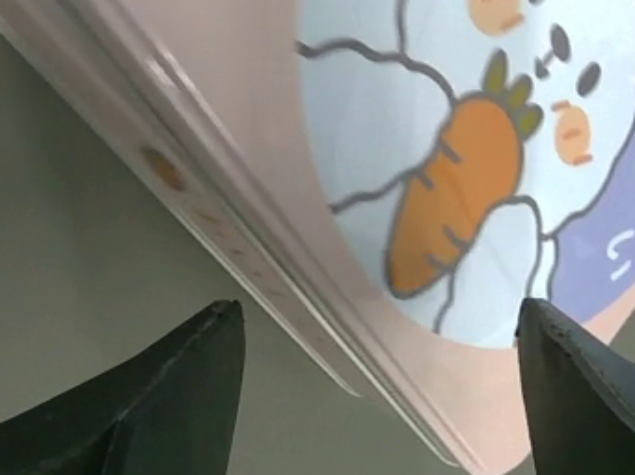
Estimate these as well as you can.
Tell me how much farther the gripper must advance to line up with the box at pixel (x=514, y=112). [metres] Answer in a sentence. Along the gripper's pointing direction, the box at pixel (x=514, y=112) lies ahead of the fingertips by 0.044 m.
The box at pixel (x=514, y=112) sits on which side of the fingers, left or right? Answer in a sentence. Relative to the end effector, the box at pixel (x=514, y=112) falls on the right.
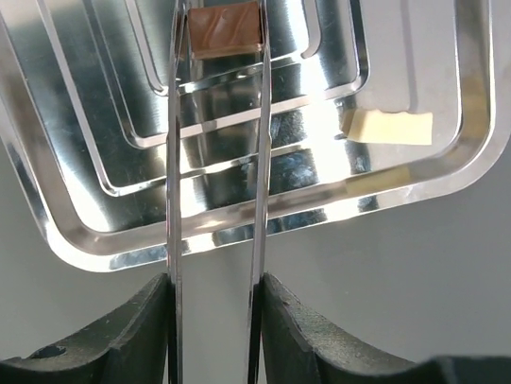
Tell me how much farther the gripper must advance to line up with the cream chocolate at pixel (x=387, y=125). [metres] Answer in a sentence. Along the gripper's pointing direction, the cream chocolate at pixel (x=387, y=125) lies ahead of the fingertips by 0.076 m.
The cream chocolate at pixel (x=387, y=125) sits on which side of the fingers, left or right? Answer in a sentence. Relative to the end effector, the cream chocolate at pixel (x=387, y=125) falls on the right.
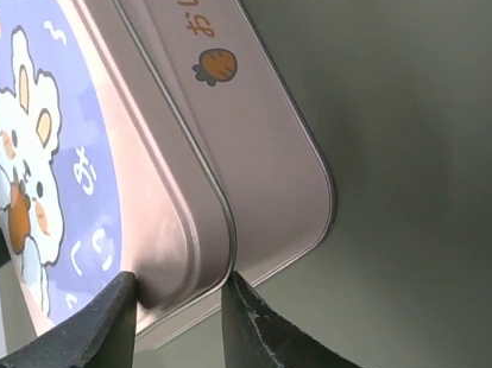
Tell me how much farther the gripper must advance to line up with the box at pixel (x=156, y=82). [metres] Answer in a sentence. Along the gripper's pointing direction, the box at pixel (x=156, y=82) lies ahead of the fingertips by 0.036 m.
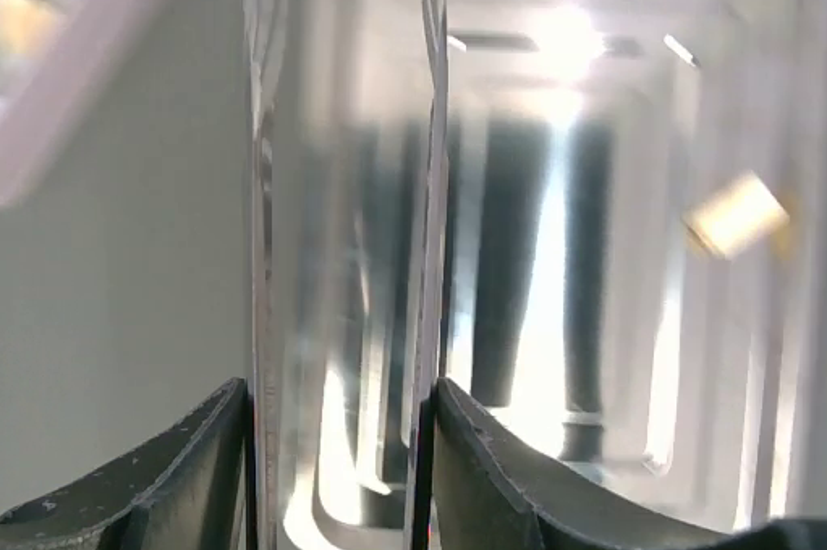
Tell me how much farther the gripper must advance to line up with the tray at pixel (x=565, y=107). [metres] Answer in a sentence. Along the gripper's pointing direction, the tray at pixel (x=565, y=107) lies ahead of the fingertips by 0.209 m.
